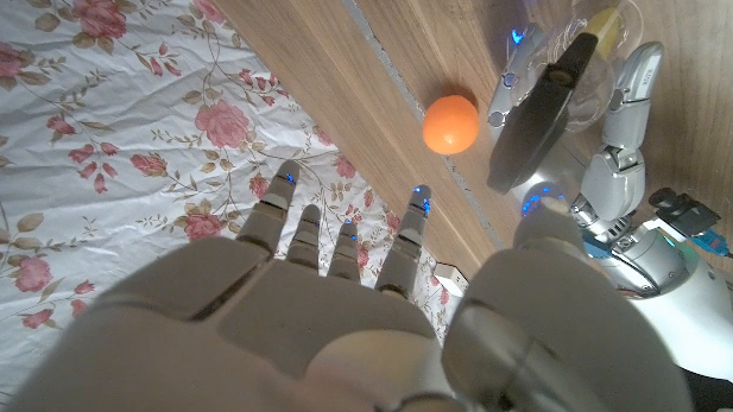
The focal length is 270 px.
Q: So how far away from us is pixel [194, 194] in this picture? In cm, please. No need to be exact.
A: 47
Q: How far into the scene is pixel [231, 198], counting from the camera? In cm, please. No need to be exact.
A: 50
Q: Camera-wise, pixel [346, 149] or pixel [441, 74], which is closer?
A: pixel [441, 74]
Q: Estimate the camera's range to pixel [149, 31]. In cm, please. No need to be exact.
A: 43
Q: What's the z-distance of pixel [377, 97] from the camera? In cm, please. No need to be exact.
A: 45
